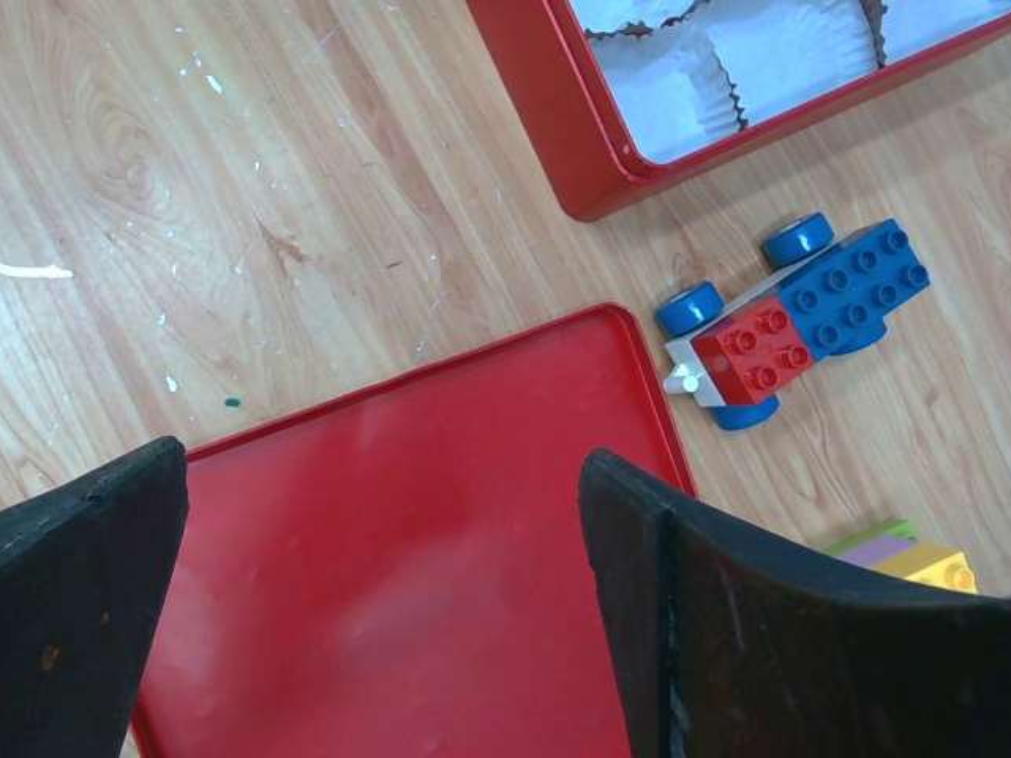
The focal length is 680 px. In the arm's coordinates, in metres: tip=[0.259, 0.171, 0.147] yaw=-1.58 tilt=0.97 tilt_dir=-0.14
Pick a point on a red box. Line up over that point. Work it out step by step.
Red box: pixel (604, 174)
Where the gripper would land: (337, 445)
Offset right in the picture ≈ 0.098 m
Offset up in the picture ≈ 0.104 m
Picture right, in the arm's axes = (cos(yaw), sin(yaw)) = (cos(-1.58), sin(-1.58)) = (-0.009, -1.000)
Picture up, in the arm's axes = (-sin(yaw), cos(yaw)) = (1.000, -0.009)
Move = offset right · picture right + offset up · picture up = 0.098 · (-0.009, -1.000) + 0.104 · (1.000, -0.009) = (0.103, -0.099) m
Target = tip + move = (0.259, 0.171) + (0.103, -0.099) = (0.362, 0.072) m
Length of the move = √(0.103² + (-0.099)²) = 0.143 m
Lined up before the move (within 0.02 m)? 0.143 ≥ 0.02, so no
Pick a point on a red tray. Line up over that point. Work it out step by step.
Red tray: pixel (379, 622)
Where the gripper would land: (337, 445)
Offset right in the picture ≈ 0.018 m
Offset up in the picture ≈ -0.073 m
Picture right, in the arm's axes = (cos(yaw), sin(yaw)) = (cos(-1.58), sin(-1.58)) = (-0.009, -1.000)
Picture up, in the arm's axes = (-sin(yaw), cos(yaw)) = (1.000, -0.009)
Move = offset right · picture right + offset up · picture up = 0.018 · (-0.009, -1.000) + (-0.073) · (1.000, -0.009) = (-0.073, -0.017) m
Target = tip + move = (0.259, 0.171) + (-0.073, -0.017) = (0.186, 0.154) m
Length of the move = √((-0.073)² + (-0.017)²) = 0.075 m
Lined up before the move (within 0.02 m)? 0.075 ≥ 0.02, so no
